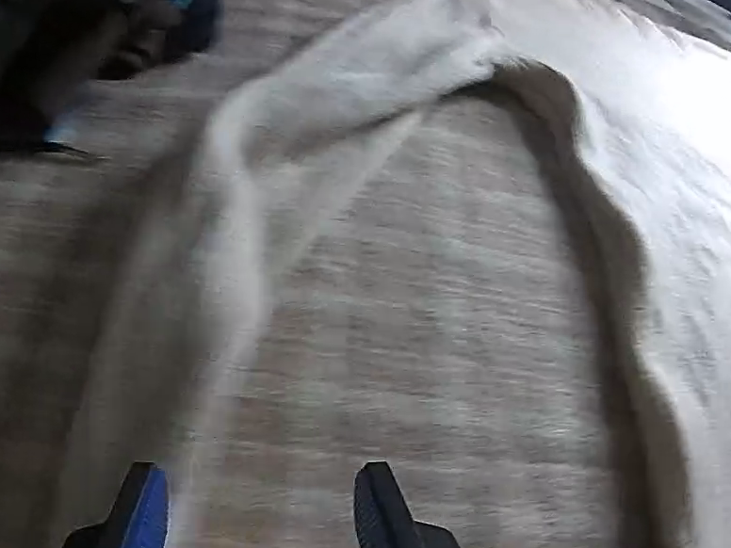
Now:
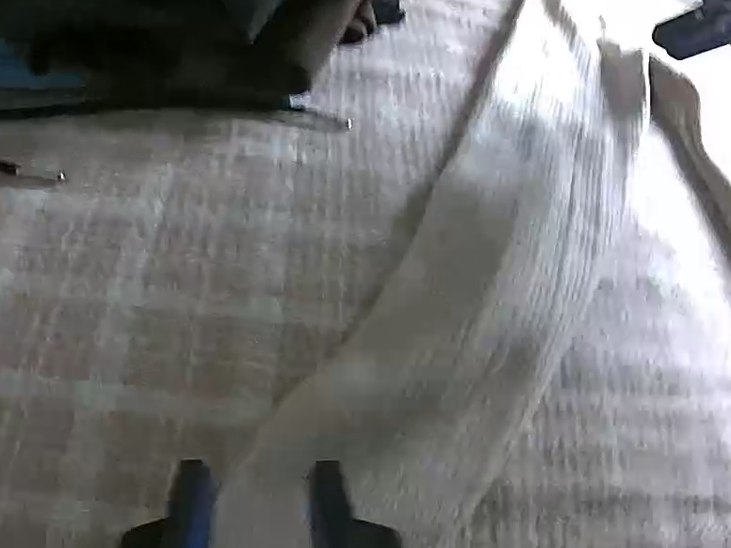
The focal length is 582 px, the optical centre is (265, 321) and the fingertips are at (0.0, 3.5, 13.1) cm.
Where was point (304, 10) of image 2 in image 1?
[58, 51]
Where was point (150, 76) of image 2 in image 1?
out of view
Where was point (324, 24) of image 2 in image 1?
[68, 63]
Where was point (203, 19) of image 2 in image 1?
out of view
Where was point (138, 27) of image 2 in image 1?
out of view
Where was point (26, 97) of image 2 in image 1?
out of view
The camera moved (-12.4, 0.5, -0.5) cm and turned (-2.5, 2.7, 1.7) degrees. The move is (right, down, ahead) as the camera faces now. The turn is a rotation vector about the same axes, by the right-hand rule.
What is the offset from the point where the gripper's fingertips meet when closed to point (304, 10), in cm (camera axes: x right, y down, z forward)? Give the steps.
Match in image 1: (58, 51)
Lens distortion: too large to triangulate
Depth ≈ 21.3 cm
Right of the camera ≈ 1.6 cm
Down from the camera ≈ -12.7 cm
Offset = (right, down, depth) - fingertips = (1.6, -12.7, 21.3) - (0.0, 3.5, 13.1) = (1.6, -16.2, 8.2) cm
Between the fingers? no
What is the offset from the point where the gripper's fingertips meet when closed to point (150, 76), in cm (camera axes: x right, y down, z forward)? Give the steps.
Match in image 1: out of view, so can't triangulate
Depth ≈ 21.9 cm
Right of the camera ≈ -4.7 cm
Down from the camera ≈ -10.0 cm
Offset = (right, down, depth) - fingertips = (-4.7, -10.0, 21.9) - (0.0, 3.5, 13.1) = (-4.7, -13.5, 8.8) cm
Between the fingers? no
